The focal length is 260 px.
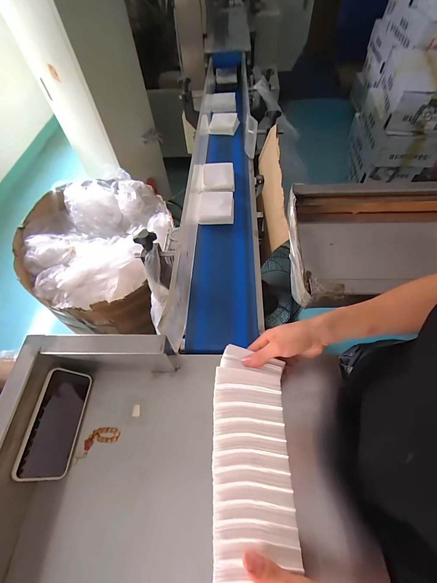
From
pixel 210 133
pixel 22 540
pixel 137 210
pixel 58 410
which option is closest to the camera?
pixel 22 540

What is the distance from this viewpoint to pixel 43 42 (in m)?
1.236

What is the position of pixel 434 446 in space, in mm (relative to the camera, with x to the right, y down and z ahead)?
(186, 134, 223)

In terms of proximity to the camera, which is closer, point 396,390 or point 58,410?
point 396,390

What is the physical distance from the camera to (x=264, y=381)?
0.379 metres

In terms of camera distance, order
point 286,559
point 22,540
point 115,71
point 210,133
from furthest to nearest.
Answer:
1. point 115,71
2. point 210,133
3. point 22,540
4. point 286,559

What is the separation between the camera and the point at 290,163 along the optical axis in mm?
1148

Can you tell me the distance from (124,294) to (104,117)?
1.018 metres

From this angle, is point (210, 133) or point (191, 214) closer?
point (191, 214)

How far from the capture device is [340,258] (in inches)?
47.93

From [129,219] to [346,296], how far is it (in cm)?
96.6

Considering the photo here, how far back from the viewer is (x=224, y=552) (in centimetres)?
28.2

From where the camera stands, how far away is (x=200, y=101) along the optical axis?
1003 millimetres

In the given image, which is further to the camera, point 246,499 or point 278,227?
point 278,227

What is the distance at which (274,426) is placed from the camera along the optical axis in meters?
0.345

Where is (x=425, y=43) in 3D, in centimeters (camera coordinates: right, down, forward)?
(100.2, -120.0, 125.3)

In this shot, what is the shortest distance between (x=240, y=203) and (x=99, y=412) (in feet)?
1.940

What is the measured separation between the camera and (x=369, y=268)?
1.251 m

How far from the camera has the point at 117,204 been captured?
113.1cm

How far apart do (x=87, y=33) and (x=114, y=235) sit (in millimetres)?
879

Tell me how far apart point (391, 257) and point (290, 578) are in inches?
50.86

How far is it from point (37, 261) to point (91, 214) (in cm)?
28.3

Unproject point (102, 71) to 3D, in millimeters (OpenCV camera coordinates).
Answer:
(-550, -1047, 1230)
